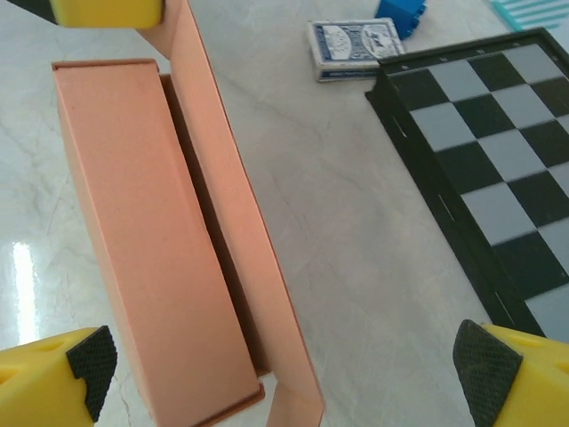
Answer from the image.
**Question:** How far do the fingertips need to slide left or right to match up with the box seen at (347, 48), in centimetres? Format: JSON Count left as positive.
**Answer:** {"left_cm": -6.1}

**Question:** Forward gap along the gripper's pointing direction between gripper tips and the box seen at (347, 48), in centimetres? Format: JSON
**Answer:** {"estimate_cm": 30.3}

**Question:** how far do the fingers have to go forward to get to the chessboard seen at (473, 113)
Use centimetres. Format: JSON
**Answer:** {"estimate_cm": 22.4}

